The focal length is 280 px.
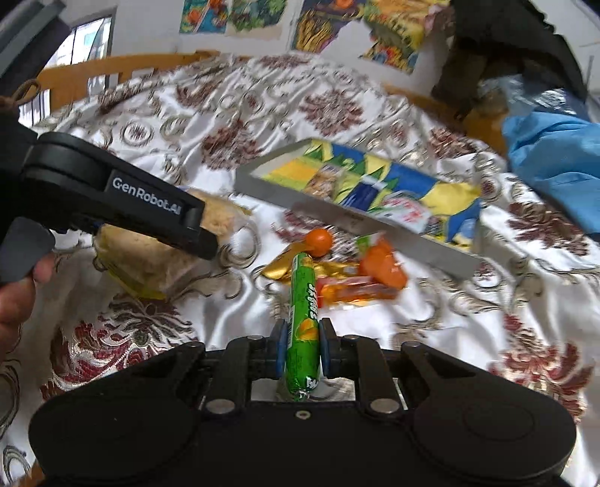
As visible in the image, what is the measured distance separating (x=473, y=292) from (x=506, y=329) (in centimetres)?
7.0

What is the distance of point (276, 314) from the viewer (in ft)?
0.735

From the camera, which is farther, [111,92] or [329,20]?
[329,20]

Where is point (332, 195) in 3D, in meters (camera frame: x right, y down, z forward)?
(0.039, -0.085, 0.370)

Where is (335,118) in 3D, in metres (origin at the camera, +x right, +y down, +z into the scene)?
(0.078, -0.344, 0.625)

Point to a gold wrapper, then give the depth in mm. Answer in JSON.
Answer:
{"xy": [277, 270], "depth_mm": 270}

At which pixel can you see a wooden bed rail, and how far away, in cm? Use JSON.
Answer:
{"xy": [112, 67], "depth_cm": 48.7}

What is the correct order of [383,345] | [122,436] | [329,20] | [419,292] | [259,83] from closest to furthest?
[122,436] < [383,345] < [419,292] < [259,83] < [329,20]

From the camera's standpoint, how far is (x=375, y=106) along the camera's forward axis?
25.51 inches

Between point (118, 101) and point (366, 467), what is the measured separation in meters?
0.684

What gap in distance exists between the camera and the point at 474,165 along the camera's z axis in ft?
1.827

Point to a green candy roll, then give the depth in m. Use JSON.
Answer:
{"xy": [303, 318], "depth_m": 0.127}

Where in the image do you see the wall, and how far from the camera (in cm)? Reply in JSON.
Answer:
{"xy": [249, 45], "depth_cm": 93.7}

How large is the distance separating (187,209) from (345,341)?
8.4cm

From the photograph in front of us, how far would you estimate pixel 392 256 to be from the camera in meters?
0.253

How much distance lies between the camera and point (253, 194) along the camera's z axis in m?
0.379

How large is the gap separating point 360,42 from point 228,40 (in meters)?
0.570

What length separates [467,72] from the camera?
604 millimetres

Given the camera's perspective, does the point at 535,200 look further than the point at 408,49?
No

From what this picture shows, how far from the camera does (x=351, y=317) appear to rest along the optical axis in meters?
0.242

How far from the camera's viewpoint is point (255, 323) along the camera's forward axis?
0.214 meters

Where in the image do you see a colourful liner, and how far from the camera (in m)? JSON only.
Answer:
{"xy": [289, 174], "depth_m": 0.461}

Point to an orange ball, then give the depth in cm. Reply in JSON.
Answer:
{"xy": [319, 239], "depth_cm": 29.9}
